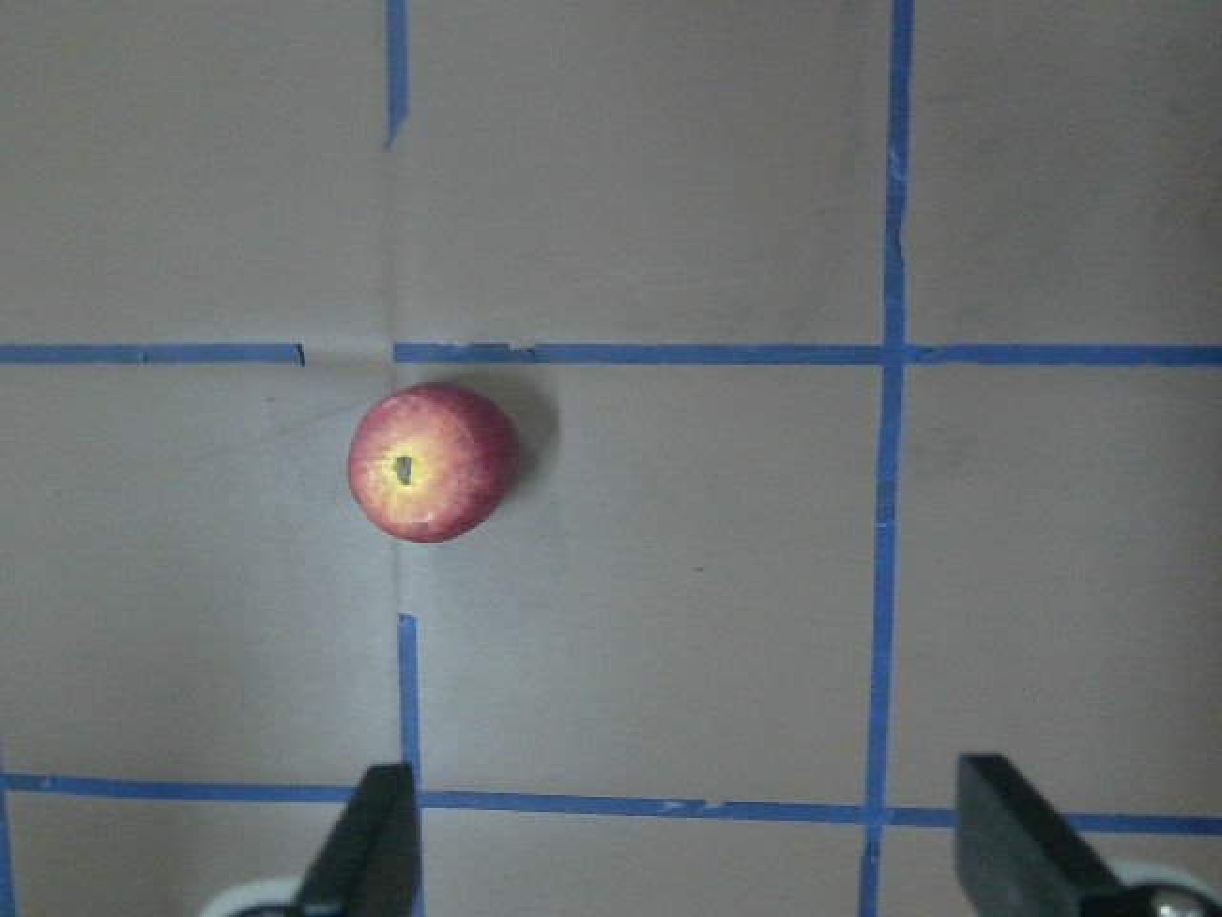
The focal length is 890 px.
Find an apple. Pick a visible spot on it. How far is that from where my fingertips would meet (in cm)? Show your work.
Where the fingertips would meet: pixel (681, 780), depth ≈ 16.0 cm
Apple: pixel (434, 447), depth ≈ 38.7 cm
Ahead = object depth - fingertip depth = 38.7 - 16.0 = 22.7 cm
Right of the fingertips ≈ -9.0 cm
Down from the fingertips ≈ -6.3 cm
Distance = sqrt(ahead^2 + right^2 + down^2) = sqrt(22.7^2 + (-9.0)^2 + (-6.3)^2) = 25.2 cm
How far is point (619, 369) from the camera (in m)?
0.440
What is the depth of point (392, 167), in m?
0.433
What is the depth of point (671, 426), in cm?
44.2
